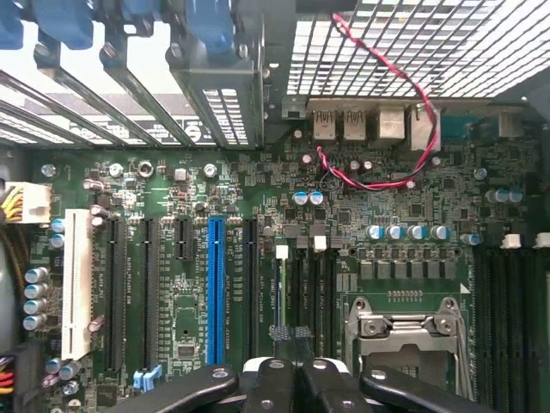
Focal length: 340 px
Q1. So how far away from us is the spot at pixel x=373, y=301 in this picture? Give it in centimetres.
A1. 20.9 centimetres

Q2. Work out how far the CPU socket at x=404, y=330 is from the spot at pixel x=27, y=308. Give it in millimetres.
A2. 223 millimetres

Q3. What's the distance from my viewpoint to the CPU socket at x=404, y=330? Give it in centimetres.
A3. 20.2 centimetres

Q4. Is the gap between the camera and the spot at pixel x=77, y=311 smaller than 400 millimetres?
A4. yep

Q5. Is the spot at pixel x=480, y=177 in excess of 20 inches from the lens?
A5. nope

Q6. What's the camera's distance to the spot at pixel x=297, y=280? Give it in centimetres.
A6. 20.7 centimetres

